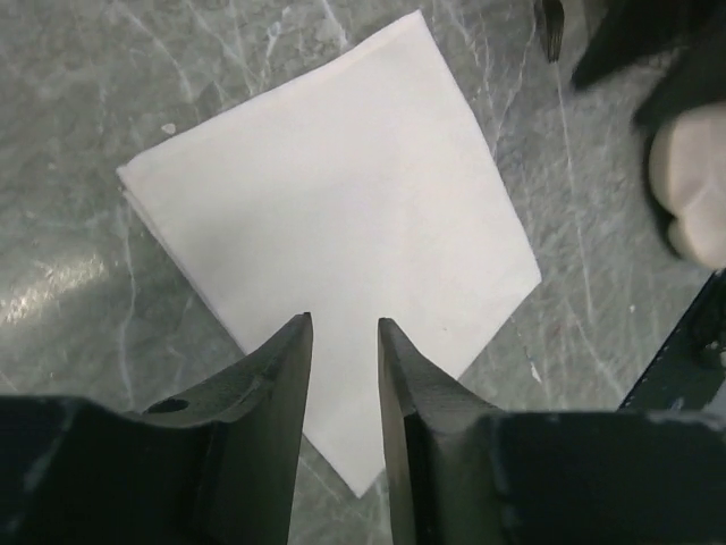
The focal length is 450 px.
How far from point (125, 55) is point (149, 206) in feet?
0.283

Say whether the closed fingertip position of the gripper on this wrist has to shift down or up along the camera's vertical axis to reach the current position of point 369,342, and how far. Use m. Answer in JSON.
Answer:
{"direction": "down", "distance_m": 0.030}

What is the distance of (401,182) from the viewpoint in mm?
343

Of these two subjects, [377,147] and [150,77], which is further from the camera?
[377,147]

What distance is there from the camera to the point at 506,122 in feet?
1.337

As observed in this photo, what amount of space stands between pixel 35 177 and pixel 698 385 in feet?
2.335

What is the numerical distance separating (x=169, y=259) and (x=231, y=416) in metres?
0.210

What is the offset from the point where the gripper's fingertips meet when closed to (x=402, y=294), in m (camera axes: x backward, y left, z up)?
(-0.186, -0.037, 0.003)

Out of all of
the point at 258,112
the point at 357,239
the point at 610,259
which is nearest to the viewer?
the point at 258,112

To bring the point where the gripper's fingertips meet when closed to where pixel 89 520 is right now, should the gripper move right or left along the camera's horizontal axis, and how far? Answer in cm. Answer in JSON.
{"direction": "left", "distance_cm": 1.6}

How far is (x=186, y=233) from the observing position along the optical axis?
0.261 metres

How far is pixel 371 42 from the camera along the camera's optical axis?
1.098 ft

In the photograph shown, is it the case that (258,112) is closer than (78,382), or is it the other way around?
(78,382)

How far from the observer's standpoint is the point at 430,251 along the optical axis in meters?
0.351

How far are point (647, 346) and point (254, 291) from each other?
47.1 centimetres

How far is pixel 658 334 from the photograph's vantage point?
1.735 ft

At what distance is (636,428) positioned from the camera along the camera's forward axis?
0.108 ft

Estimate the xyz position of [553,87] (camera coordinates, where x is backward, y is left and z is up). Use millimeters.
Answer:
(-445, -194, 189)

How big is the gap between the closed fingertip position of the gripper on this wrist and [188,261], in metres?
0.150

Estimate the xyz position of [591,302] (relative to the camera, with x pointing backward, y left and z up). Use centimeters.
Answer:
(-46.1, -24.1, -2.8)

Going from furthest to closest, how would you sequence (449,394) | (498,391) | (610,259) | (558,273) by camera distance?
(610,259) > (558,273) > (498,391) > (449,394)

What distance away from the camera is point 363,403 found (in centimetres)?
31.6

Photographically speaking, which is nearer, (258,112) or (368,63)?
(258,112)

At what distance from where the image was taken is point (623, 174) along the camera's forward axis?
504 millimetres

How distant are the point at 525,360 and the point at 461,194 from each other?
6.46 inches

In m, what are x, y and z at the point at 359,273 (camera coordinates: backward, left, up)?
(-0.320, 0.002, 0.002)

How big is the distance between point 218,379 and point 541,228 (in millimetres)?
397
